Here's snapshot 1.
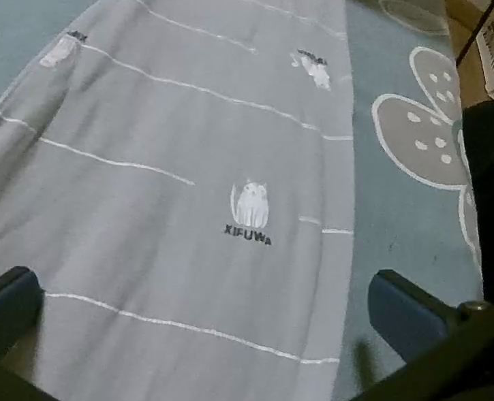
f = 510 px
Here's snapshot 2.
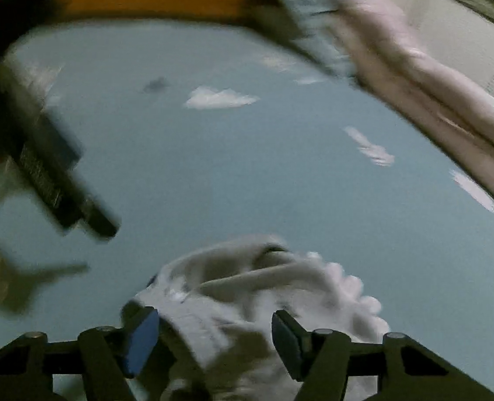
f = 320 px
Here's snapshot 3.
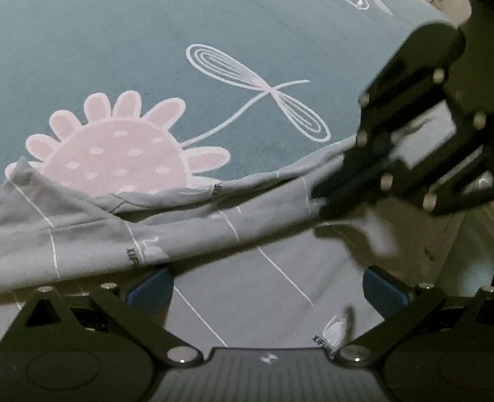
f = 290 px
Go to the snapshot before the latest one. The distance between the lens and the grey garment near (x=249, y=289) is 0.186 m.
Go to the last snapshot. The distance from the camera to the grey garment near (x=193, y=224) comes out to 0.161 m.
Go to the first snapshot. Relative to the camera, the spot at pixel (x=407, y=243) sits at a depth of 0.223 m.
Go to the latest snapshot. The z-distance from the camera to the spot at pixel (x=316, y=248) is 0.181 m.
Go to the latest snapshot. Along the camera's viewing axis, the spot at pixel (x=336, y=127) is 0.235 m out.
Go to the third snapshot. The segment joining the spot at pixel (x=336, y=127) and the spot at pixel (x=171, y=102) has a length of 0.135 m.
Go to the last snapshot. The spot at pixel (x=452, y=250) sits 0.222 m from the camera.
